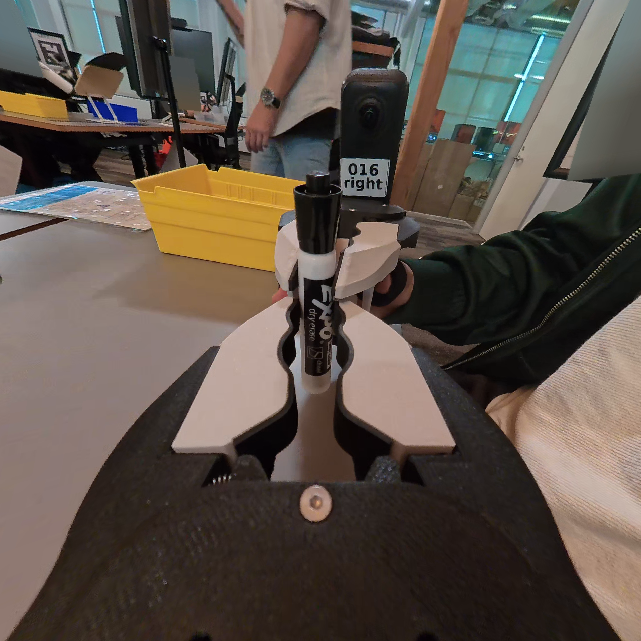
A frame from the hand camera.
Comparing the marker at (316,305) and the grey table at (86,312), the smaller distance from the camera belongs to the marker.
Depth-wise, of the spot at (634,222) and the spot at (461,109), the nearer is the spot at (634,222).
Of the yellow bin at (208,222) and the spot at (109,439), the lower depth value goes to the spot at (109,439).
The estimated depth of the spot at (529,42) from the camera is 3794 millimetres.
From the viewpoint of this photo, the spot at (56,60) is 2361 millimetres away.
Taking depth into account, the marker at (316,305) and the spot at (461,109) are 5765 millimetres apart.
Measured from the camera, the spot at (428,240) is 3085 millimetres away.
